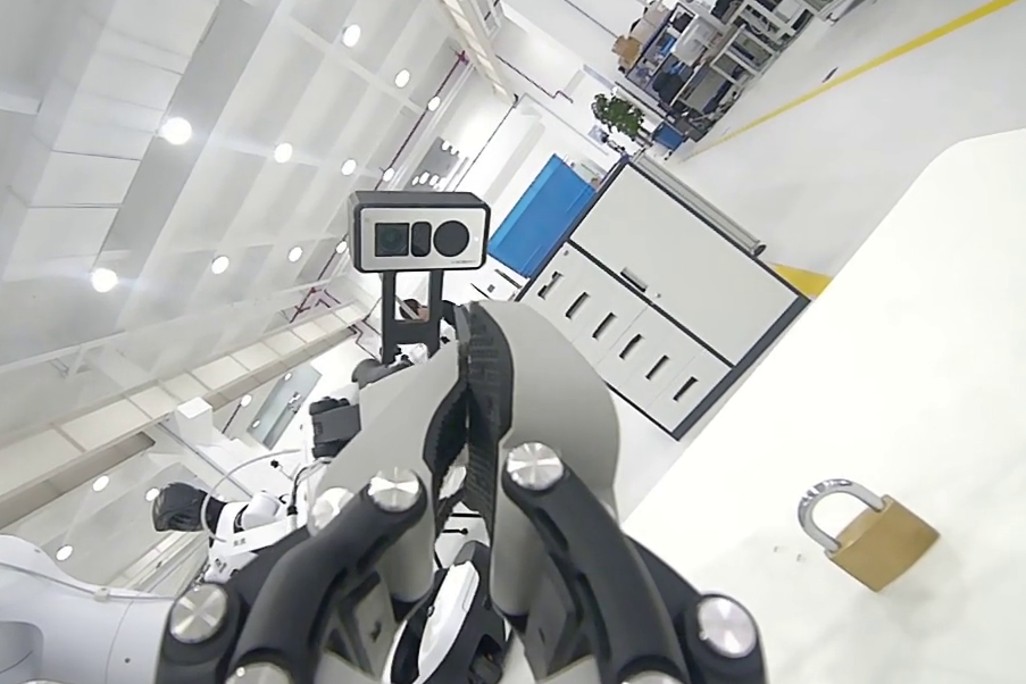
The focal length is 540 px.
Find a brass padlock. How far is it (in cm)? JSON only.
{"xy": [885, 539], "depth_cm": 26.0}
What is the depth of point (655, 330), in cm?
226.6
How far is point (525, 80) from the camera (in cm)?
651.8
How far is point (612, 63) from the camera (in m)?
5.56
